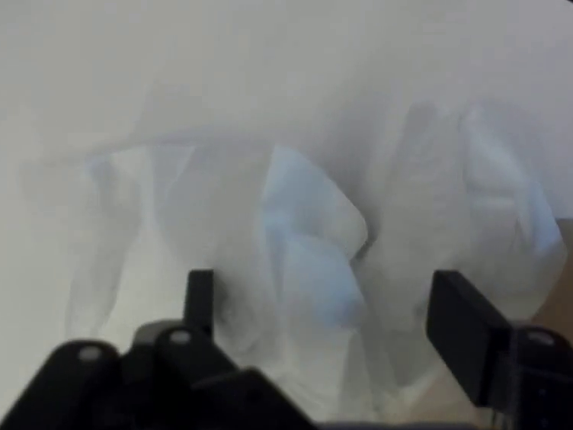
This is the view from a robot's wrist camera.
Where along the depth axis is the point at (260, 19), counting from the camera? 20.0 cm
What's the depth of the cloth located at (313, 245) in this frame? 18.4 cm
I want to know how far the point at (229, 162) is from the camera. 19.2 cm
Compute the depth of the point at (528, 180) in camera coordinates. 20.6 cm
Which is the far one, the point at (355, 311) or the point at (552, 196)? The point at (552, 196)
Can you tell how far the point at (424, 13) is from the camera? 20.9 cm
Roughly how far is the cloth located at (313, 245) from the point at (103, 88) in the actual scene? 9.1 cm
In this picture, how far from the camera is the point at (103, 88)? 19.3 cm
